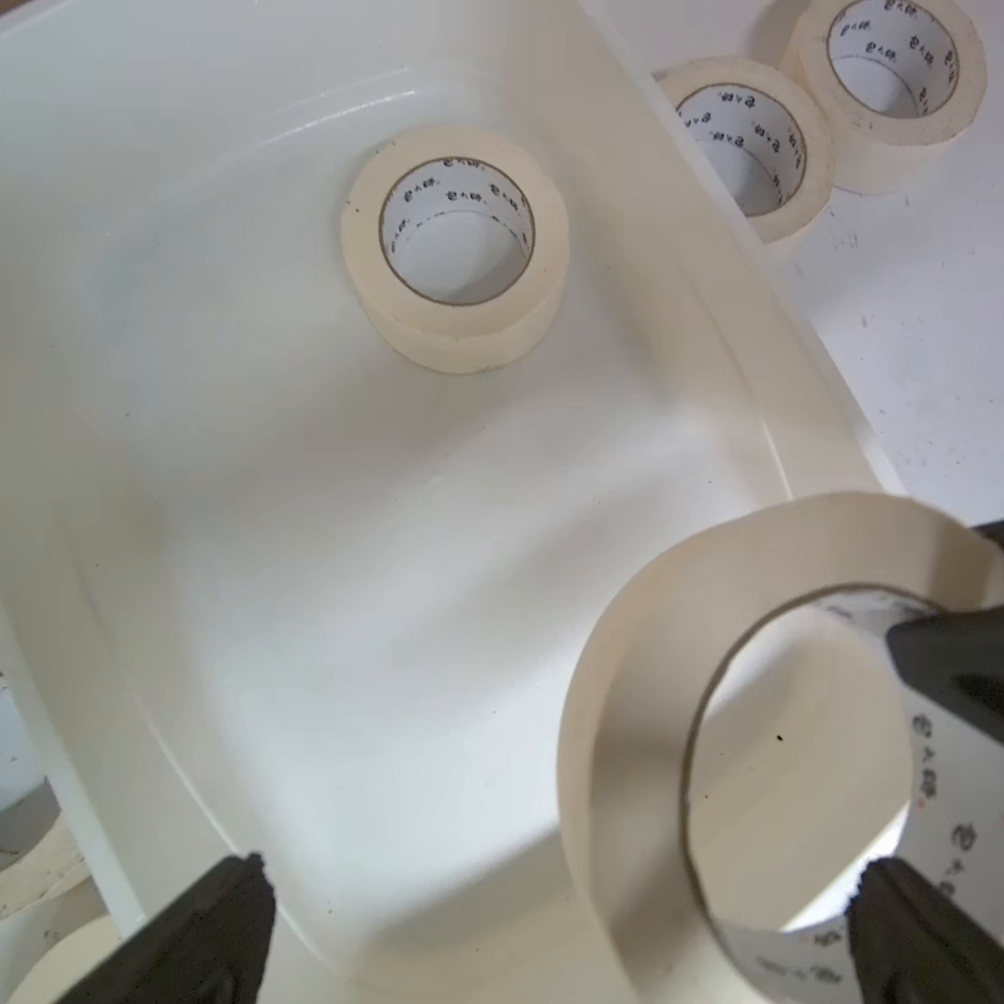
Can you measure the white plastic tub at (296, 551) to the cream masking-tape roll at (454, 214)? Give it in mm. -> 202
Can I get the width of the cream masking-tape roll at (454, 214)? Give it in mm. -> 114
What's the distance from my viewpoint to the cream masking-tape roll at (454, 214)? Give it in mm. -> 355
